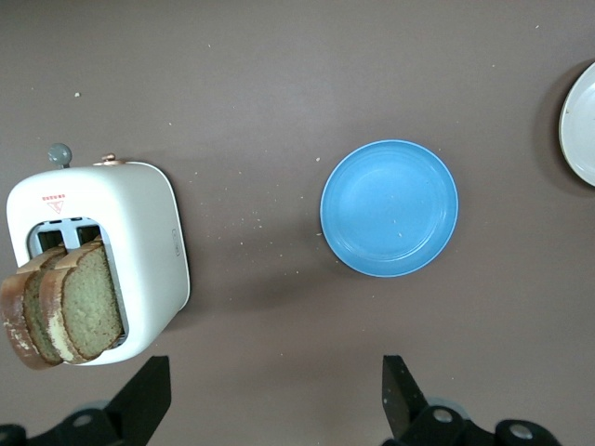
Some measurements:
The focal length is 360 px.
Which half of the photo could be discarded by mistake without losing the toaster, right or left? right
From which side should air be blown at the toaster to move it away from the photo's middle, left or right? right
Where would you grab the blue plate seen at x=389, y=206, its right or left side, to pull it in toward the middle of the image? left
